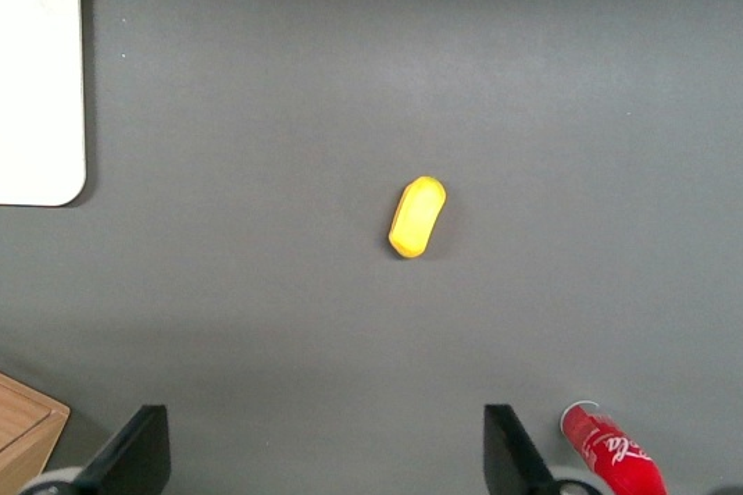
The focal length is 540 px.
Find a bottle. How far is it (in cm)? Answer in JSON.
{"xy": [614, 456], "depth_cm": 49.0}
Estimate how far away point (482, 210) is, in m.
0.571
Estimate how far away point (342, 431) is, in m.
0.600
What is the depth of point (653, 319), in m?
0.587
